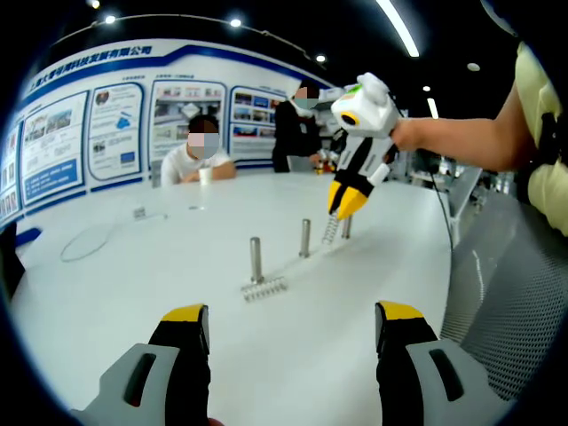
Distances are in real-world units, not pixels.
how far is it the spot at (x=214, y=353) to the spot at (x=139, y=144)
Approximately 2.191 m.

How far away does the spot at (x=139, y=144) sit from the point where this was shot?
Approximately 1.422 m.

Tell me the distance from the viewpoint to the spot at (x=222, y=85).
Approximately 1.800 m.

